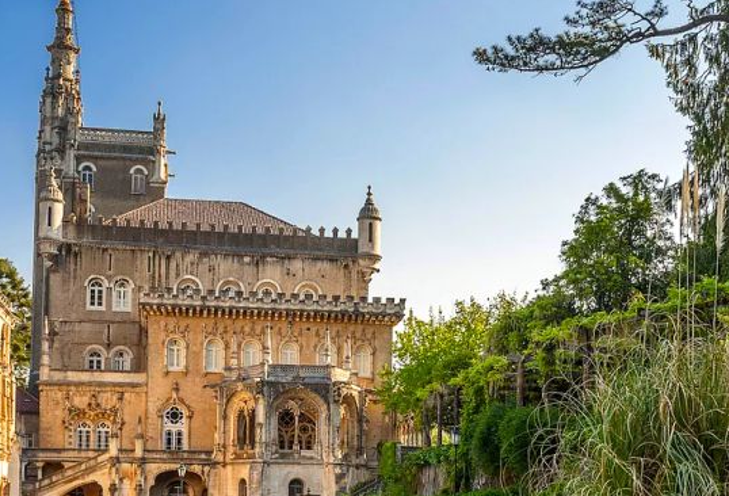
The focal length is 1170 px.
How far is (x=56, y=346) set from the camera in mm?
50444

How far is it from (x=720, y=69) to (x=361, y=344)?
27.6 meters

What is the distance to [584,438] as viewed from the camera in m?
9.08

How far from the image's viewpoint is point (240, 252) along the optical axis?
52652 millimetres

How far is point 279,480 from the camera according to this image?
4380cm

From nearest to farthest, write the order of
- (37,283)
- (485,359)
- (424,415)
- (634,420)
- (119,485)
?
(634,420) < (485,359) < (424,415) < (119,485) < (37,283)

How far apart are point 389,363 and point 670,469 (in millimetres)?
42670

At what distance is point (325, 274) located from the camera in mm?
52800

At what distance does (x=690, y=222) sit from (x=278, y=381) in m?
37.4

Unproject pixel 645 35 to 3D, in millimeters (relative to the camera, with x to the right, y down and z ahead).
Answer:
(4851, -3660, 20136)

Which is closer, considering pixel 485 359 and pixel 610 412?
pixel 610 412

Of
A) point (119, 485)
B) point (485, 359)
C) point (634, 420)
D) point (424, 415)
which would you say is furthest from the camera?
point (119, 485)

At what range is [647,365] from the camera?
9.32 meters

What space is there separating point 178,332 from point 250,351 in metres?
3.12

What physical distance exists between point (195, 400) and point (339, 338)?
6.56m

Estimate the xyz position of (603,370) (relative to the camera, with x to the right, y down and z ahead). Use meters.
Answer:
(1.94, 0.99, 9.45)

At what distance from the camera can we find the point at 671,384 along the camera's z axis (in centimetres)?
801

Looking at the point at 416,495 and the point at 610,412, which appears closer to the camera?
the point at 610,412

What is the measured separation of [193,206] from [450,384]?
27.7 m

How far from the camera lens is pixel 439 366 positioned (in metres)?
39.8

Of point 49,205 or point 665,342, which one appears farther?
point 49,205

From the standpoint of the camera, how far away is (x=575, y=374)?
24165 mm

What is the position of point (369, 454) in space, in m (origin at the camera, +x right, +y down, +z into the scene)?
(0.19, 8.28, 47.00)
